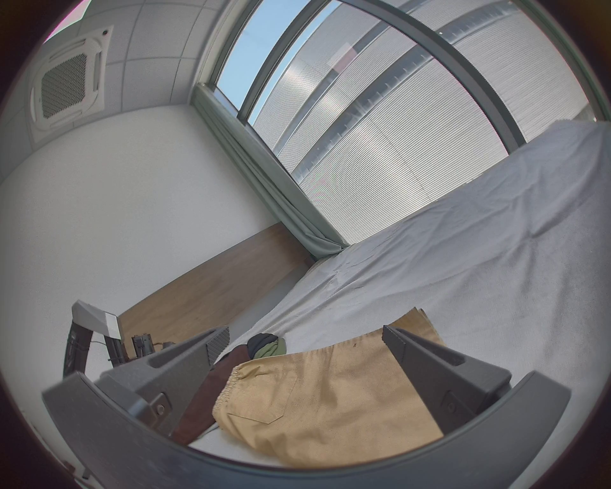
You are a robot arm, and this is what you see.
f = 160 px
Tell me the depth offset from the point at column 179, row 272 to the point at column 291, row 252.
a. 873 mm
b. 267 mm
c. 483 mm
c. 483 mm
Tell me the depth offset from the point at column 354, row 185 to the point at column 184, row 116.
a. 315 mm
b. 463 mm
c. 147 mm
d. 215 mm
d. 215 mm
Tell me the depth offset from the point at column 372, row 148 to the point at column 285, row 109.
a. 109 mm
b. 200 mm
b. 200 mm
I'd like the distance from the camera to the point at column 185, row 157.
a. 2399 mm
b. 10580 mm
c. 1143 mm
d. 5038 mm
c. 1143 mm
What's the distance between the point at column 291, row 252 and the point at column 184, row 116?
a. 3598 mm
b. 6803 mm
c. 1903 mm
c. 1903 mm
